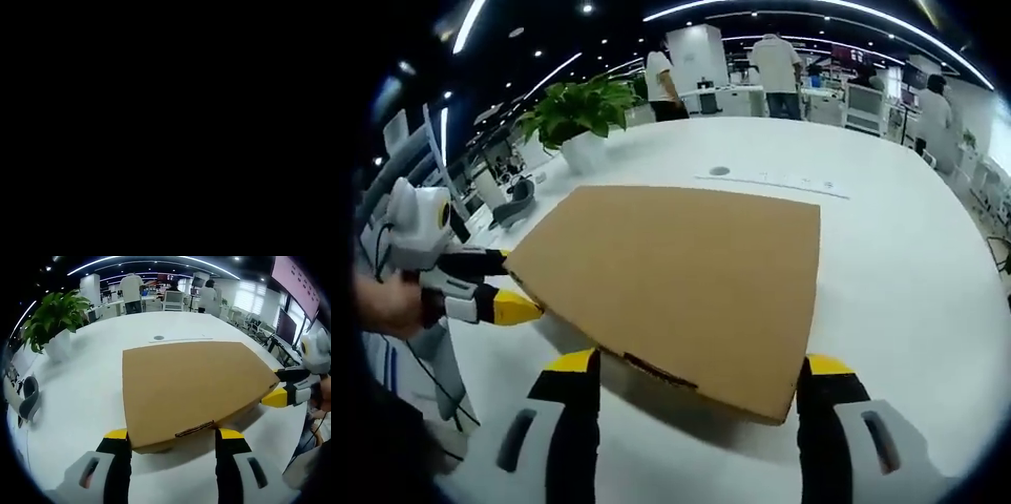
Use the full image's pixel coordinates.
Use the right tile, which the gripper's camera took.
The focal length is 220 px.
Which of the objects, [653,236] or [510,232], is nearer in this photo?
[653,236]

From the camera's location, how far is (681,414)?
5.76 inches

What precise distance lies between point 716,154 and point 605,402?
0.52m

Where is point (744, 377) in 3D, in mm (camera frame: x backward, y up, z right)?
(-81, -50, 21)

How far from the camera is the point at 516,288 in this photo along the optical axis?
292 mm

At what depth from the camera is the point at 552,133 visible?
1.344 feet

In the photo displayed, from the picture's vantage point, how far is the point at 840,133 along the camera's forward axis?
568 mm

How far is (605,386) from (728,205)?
7.59 inches

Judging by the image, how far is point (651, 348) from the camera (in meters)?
0.10

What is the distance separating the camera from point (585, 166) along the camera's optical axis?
59.6 cm

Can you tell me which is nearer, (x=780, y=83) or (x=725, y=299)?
(x=725, y=299)

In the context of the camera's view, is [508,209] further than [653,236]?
Yes

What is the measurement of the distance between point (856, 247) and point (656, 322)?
26.6 cm

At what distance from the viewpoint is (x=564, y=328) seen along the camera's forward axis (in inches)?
8.82

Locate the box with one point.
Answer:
(675,273)

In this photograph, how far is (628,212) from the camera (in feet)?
0.58

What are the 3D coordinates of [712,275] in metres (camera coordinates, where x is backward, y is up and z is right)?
(-0.119, -0.010, 0.011)

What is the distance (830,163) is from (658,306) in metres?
0.50
